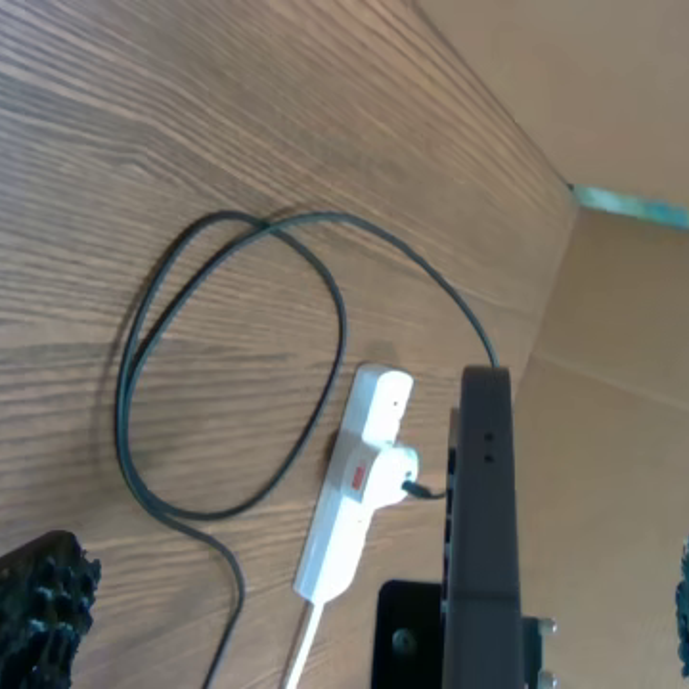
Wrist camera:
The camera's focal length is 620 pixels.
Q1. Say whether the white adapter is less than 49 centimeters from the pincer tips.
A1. Yep.

